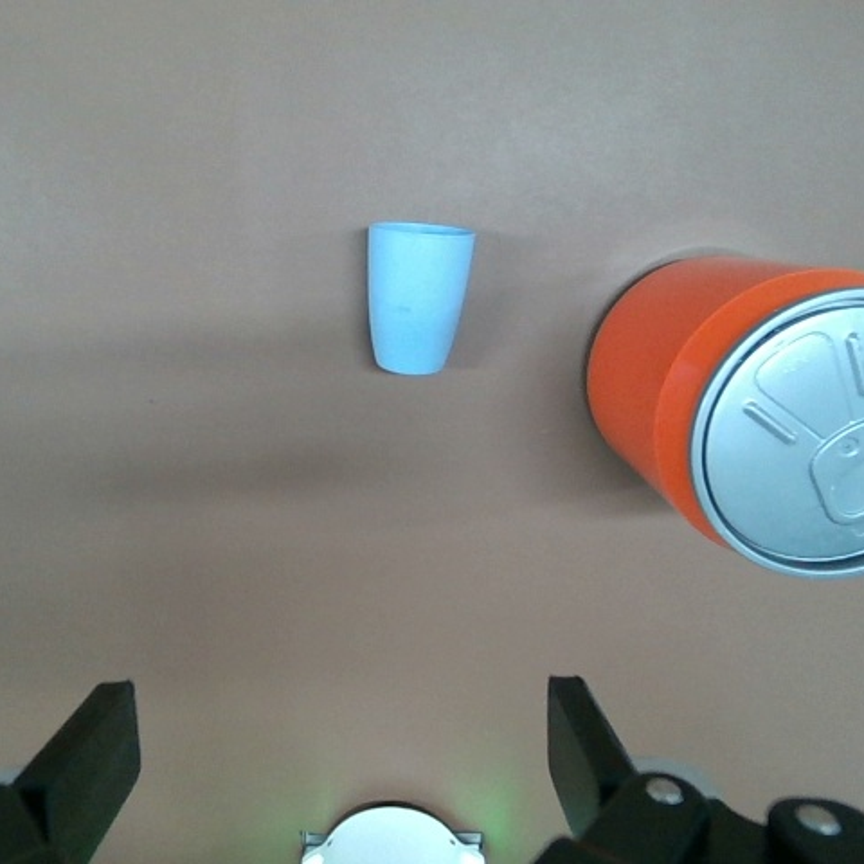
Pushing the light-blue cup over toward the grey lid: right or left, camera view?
right
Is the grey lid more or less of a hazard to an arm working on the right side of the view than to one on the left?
more
